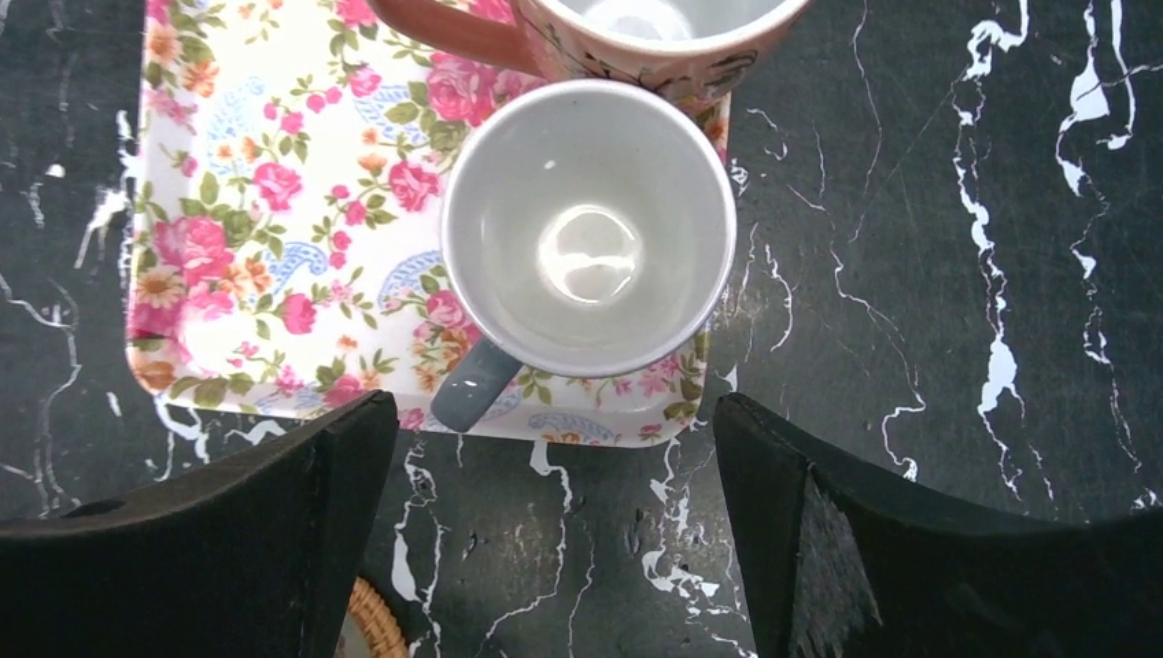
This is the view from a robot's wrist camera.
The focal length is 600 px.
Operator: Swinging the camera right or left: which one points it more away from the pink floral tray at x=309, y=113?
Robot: right
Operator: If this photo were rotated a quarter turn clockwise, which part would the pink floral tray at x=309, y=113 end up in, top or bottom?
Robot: top
